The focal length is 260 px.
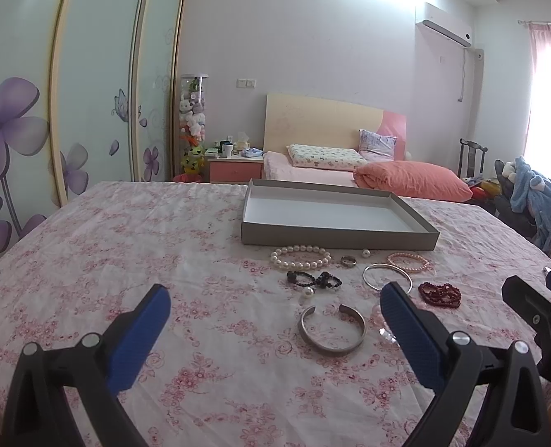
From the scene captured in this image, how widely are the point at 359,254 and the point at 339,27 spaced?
2.54 metres

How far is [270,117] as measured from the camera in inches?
86.20

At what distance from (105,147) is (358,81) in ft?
7.50

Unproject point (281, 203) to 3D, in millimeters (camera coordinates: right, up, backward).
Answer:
(12, 39, -502)

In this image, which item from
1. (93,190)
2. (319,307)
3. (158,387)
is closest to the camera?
(158,387)

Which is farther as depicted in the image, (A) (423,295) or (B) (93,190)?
(B) (93,190)

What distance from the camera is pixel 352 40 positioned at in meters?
1.95

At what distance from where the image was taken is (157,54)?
58.31 inches

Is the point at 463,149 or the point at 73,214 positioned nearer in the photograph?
the point at 73,214

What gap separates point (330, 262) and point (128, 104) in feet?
5.18

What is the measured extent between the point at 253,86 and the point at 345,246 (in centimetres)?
220.7

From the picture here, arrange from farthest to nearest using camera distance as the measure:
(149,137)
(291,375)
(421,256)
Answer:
1. (149,137)
2. (421,256)
3. (291,375)

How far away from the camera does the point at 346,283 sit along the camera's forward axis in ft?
0.98

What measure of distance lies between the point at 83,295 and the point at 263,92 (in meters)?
2.33

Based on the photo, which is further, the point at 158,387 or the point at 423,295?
the point at 423,295

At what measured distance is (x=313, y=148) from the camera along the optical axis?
2196 mm

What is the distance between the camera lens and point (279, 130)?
7.369 ft

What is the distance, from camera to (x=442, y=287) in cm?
28.0

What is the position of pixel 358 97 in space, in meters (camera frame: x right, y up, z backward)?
(0.832, 1.260, -2.231)

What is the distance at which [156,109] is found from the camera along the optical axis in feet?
5.57

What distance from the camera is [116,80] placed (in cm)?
105.3

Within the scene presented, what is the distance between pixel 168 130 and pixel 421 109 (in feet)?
8.83

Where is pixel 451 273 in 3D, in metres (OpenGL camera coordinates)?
(0.269, -0.080, -0.317)
